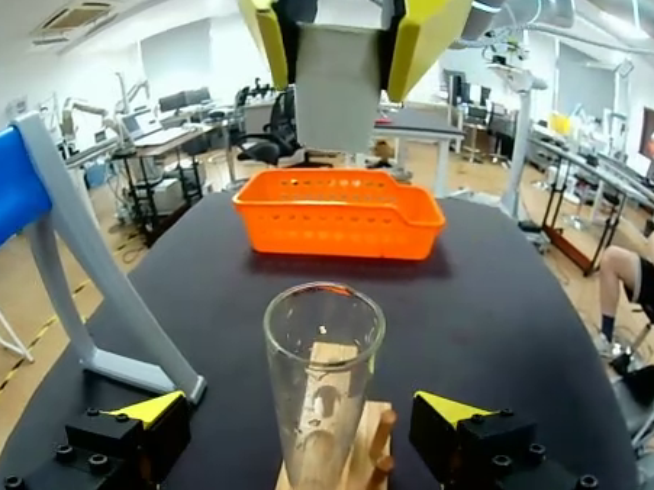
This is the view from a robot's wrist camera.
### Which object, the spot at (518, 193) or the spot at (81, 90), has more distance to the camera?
The spot at (81, 90)

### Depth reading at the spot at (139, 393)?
About 24 centimetres

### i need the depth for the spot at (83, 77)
About 337 centimetres

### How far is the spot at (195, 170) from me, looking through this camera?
About 235 centimetres

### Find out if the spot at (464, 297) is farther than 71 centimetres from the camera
No

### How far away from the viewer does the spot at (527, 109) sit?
About 174 centimetres

